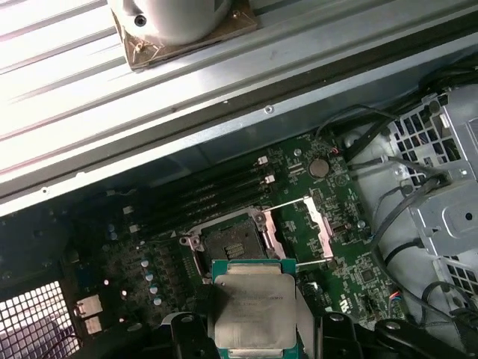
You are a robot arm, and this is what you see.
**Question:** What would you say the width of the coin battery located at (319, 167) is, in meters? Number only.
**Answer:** 0.022

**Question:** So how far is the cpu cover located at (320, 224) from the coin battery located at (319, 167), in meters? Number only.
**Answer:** 0.067

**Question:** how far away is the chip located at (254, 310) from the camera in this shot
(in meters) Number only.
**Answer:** 0.154

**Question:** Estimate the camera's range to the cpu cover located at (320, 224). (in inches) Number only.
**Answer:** 10.7

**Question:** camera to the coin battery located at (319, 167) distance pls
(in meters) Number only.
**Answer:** 0.311

